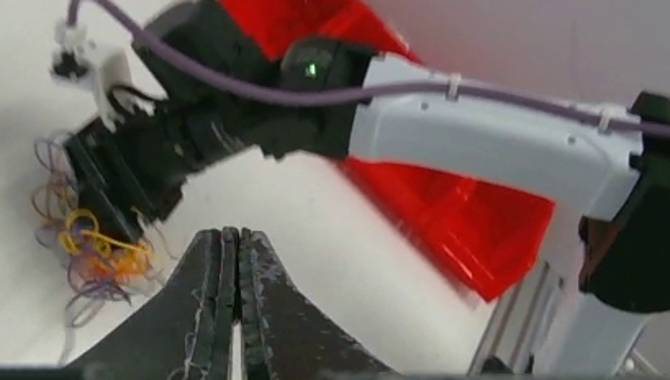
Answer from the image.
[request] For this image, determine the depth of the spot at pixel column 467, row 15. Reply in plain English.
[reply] That's 87.3 centimetres.
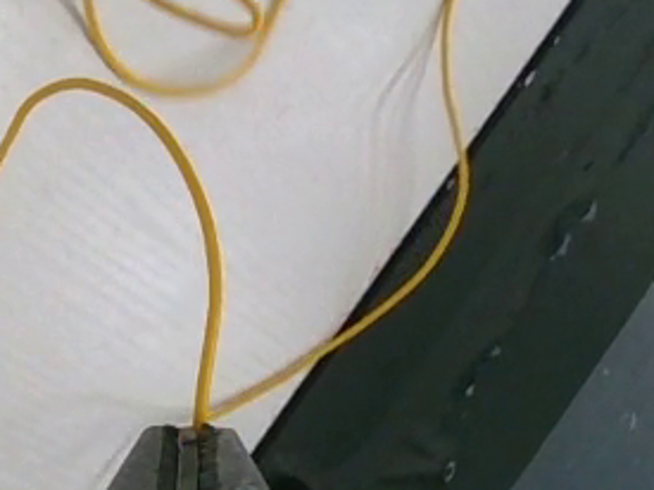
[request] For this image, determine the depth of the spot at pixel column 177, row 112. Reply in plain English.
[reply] That's 23.8 centimetres.
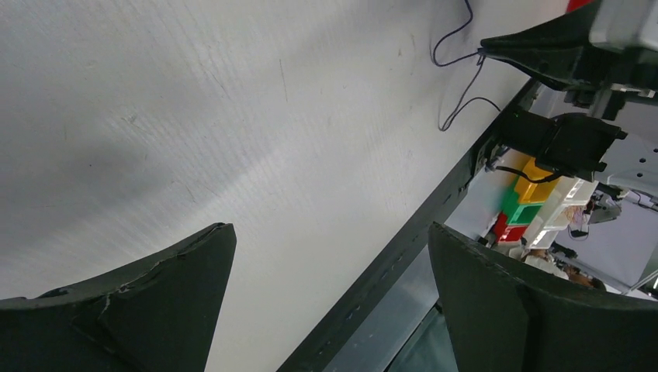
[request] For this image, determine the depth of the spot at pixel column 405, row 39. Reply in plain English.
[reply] That's 24.4 centimetres.
